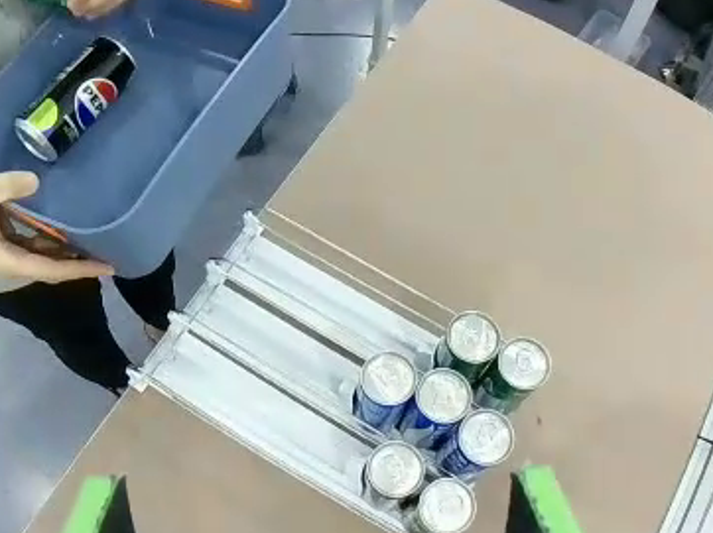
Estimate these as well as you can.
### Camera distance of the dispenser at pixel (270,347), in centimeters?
78.1 cm

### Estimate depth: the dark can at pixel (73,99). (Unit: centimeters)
56.7 cm

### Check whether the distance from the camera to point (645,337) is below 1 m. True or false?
true

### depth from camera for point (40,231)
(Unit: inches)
21.2 in

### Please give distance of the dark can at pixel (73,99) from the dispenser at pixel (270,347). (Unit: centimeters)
35.1 cm

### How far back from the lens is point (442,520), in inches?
23.6 in

